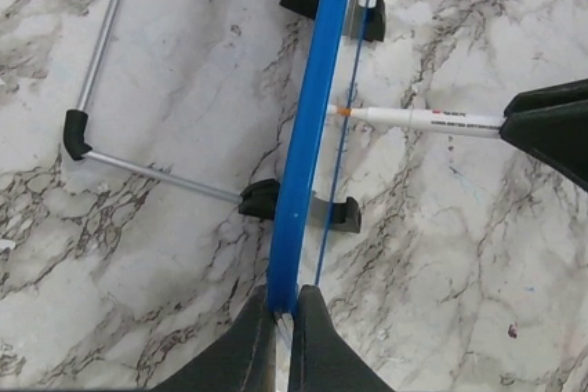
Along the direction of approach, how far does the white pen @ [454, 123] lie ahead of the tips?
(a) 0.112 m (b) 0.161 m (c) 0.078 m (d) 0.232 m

a

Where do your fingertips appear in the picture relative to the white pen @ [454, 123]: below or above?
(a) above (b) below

b

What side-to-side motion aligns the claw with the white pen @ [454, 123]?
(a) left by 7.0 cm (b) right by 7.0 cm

b

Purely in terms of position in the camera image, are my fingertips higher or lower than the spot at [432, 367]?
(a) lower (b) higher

b

